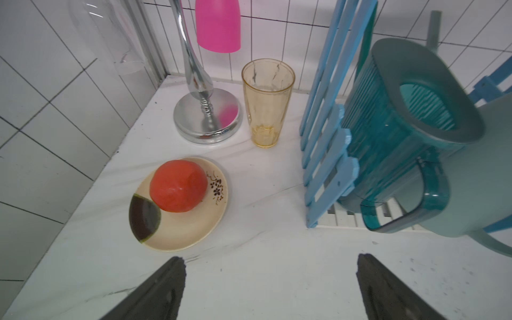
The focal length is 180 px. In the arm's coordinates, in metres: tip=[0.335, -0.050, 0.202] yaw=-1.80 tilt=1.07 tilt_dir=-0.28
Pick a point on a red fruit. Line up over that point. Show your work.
Red fruit: at (178, 185)
Where the gripper would land: (250, 279)
Gap right in the picture: about -0.107 m
Gap up in the picture: about 0.101 m
Picture right, in the arm's axes = (cos(yaw), sin(yaw)) = (cos(-1.80), sin(-1.80)) = (-0.227, -0.974)
Picture up, in the arm's axes = (-sin(yaw), cos(yaw)) = (0.974, -0.227)
Move = gap right * picture right + gap up * picture up = -0.107 * (-0.227, -0.974) + 0.101 * (0.974, -0.227) = (0.123, 0.081) m
Goal = tip + move = (0.335, -0.050) + (0.123, 0.081) = (0.458, 0.031) m
Distance to move = sqrt(0.123^2 + 0.081^2) = 0.147 m
Lined up to begin with (within 0.02 m)? 0.147 >= 0.02, so no
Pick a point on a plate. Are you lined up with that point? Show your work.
Plate: at (188, 227)
Where the gripper would land: (250, 279)
Gap right in the picture: about -0.100 m
Gap up in the picture: about 0.064 m
Picture right, in the arm's axes = (cos(yaw), sin(yaw)) = (cos(-1.80), sin(-1.80)) = (-0.227, -0.974)
Picture up, in the arm's axes = (-sin(yaw), cos(yaw)) = (0.974, -0.227)
Move = gap right * picture right + gap up * picture up = -0.100 * (-0.227, -0.974) + 0.064 * (0.974, -0.227) = (0.085, 0.083) m
Goal = tip + move = (0.335, -0.050) + (0.085, 0.083) = (0.420, 0.033) m
Distance to move = sqrt(0.085^2 + 0.083^2) = 0.119 m
Lined up (within 0.02 m)? 0.119 >= 0.02, so no
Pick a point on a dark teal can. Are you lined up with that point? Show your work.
Dark teal can: at (402, 133)
Where the gripper would land: (250, 279)
Gap right in the picture: about 0.127 m
Gap up in the picture: about 0.098 m
Picture right, in the arm's axes = (cos(yaw), sin(yaw)) = (cos(-1.80), sin(-1.80)) = (-0.227, -0.974)
Picture up, in the arm's axes = (-sin(yaw), cos(yaw)) = (0.974, -0.227)
Move = gap right * picture right + gap up * picture up = 0.127 * (-0.227, -0.974) + 0.098 * (0.974, -0.227) = (0.067, -0.146) m
Goal = tip + move = (0.335, -0.050) + (0.067, -0.146) = (0.402, -0.196) m
Distance to move = sqrt(0.067^2 + (-0.146)^2) = 0.161 m
Lined up (within 0.02 m)? 0.161 >= 0.02, so no
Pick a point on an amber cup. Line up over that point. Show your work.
Amber cup: at (267, 105)
Where the gripper would land: (250, 279)
Gap right in the picture: about 0.015 m
Gap up in the picture: about 0.206 m
Picture right, in the arm's axes = (cos(yaw), sin(yaw)) = (cos(-1.80), sin(-1.80)) = (-0.227, -0.974)
Picture up, in the arm's axes = (-sin(yaw), cos(yaw)) = (0.974, -0.227)
Move = gap right * picture right + gap up * picture up = 0.015 * (-0.227, -0.974) + 0.206 * (0.974, -0.227) = (0.197, -0.061) m
Goal = tip + move = (0.335, -0.050) + (0.197, -0.061) = (0.532, -0.111) m
Distance to move = sqrt(0.197^2 + (-0.061)^2) = 0.206 m
Lined up to begin with (within 0.02 m)? 0.206 >= 0.02, so no
